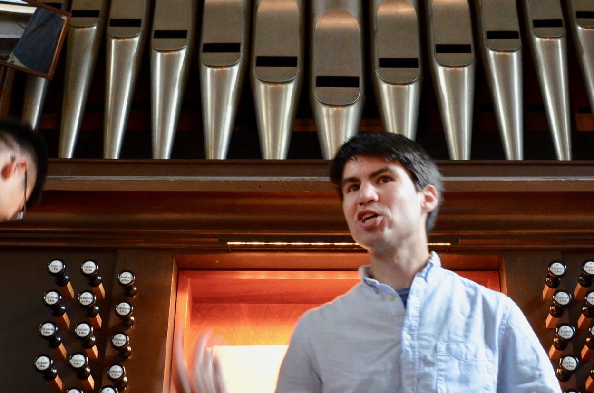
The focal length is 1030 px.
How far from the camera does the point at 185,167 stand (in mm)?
3797

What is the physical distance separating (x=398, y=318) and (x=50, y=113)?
2542 mm

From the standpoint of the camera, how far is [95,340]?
350 cm

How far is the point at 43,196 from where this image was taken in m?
3.75

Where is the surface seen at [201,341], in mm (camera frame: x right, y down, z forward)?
(-179, 274, 1980)

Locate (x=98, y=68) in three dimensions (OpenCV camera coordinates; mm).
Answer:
(-844, -549, 4460)

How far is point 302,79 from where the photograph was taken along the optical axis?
421 centimetres

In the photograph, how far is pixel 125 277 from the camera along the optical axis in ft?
11.8

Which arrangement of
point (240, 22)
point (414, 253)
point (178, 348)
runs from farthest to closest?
1. point (240, 22)
2. point (414, 253)
3. point (178, 348)

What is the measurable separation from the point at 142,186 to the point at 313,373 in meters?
1.53

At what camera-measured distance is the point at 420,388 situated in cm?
212

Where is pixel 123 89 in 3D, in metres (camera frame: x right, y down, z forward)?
(-0.68, -0.42, 4.10)

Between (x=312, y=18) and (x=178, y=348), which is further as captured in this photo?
(x=312, y=18)

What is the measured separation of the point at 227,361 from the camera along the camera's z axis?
12.1ft

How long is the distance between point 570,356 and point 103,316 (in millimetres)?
1591

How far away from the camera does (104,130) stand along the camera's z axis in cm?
404

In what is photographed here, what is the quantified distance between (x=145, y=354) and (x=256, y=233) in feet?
1.85

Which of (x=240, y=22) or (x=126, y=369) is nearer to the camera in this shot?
(x=126, y=369)

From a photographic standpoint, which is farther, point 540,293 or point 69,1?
point 69,1

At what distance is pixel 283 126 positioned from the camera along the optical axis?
3933 millimetres

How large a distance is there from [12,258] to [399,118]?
1.50m

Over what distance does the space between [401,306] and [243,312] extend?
164 cm

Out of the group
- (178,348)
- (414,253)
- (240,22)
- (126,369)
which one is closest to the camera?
(178,348)
